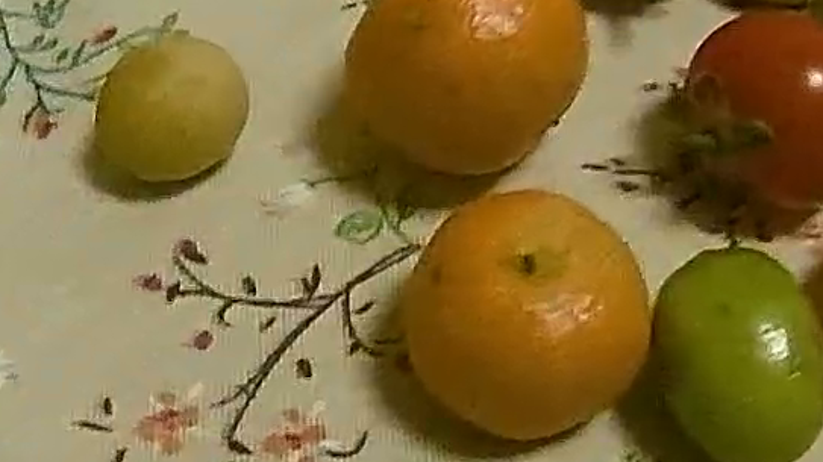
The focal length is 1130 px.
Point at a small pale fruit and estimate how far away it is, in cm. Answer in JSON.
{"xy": [178, 99], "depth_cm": 18.8}
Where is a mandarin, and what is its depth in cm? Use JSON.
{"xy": [464, 56], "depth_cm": 17.7}
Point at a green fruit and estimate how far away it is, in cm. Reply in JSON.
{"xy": [743, 365], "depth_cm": 15.8}
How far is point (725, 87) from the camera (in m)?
0.18
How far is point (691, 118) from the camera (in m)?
0.19
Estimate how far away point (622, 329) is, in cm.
16.1
